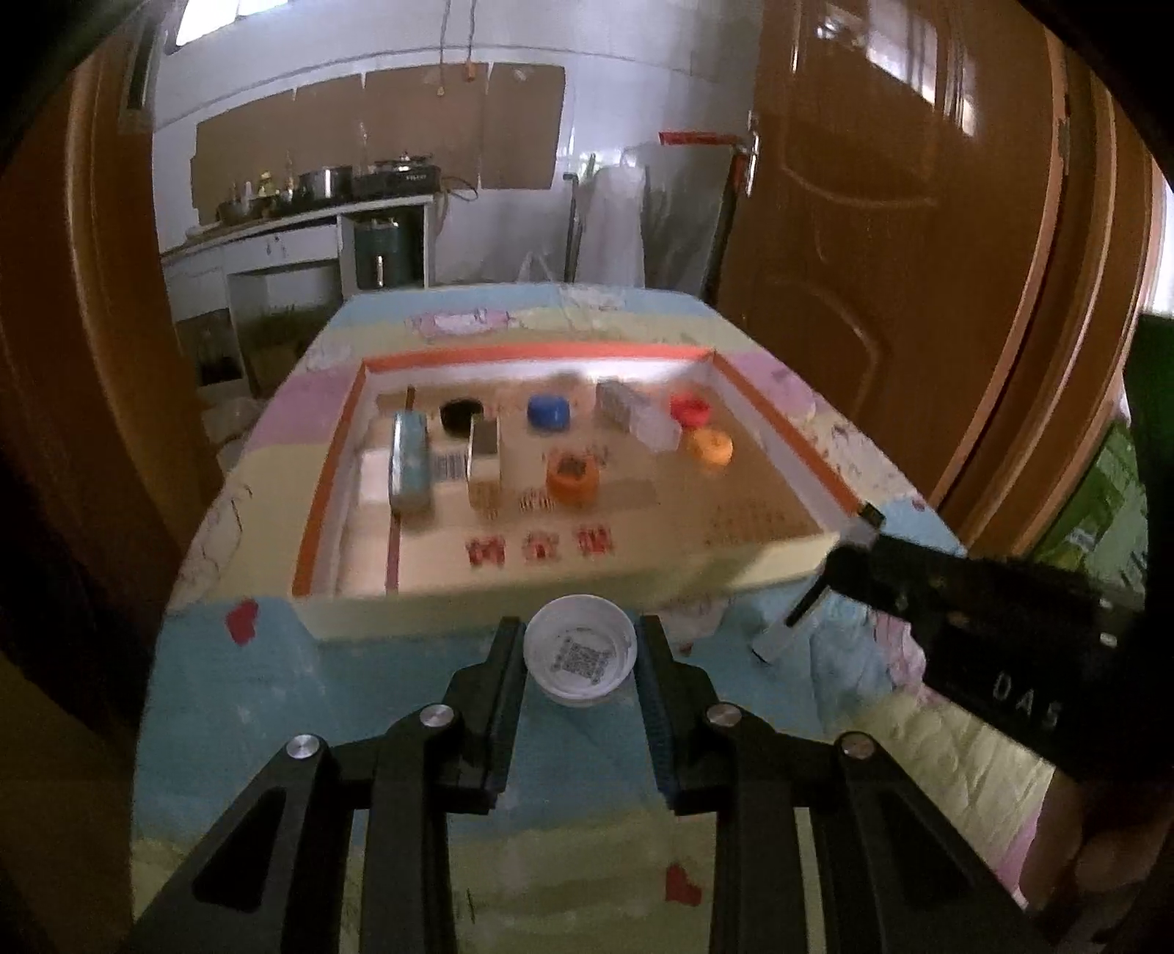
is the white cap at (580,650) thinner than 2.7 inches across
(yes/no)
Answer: yes
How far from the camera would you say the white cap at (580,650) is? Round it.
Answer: about 5 inches
